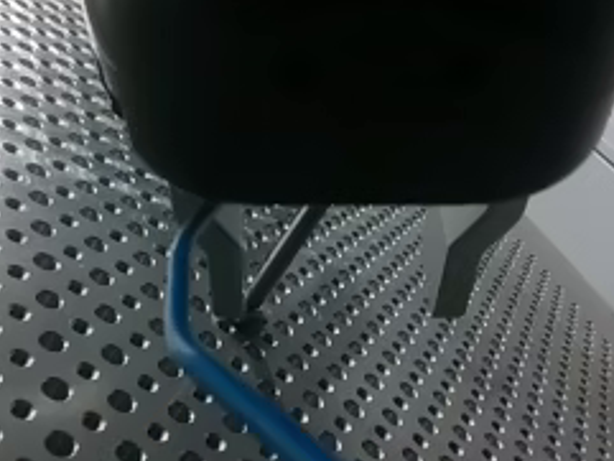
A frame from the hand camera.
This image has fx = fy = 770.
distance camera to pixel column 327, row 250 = 0.404 m
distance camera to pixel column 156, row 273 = 0.296 m
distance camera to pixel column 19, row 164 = 0.304 m
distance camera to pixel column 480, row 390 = 0.372 m
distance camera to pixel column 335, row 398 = 0.295 m
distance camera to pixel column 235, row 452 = 0.237 m
